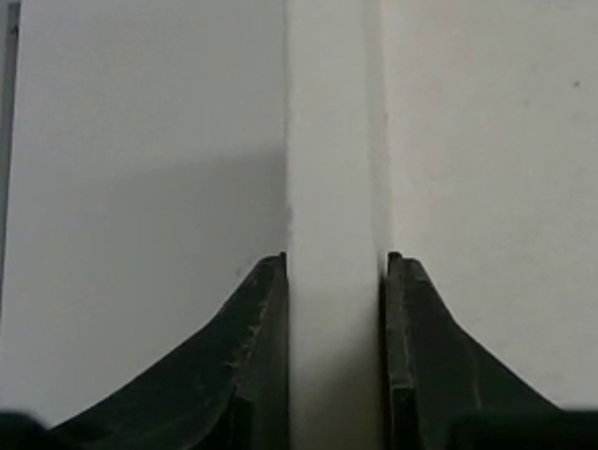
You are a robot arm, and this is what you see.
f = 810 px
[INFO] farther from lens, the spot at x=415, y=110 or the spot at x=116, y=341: the spot at x=116, y=341
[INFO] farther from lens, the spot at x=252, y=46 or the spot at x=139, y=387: the spot at x=252, y=46
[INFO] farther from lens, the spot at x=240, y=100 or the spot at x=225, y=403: the spot at x=240, y=100
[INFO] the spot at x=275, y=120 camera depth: 456 mm
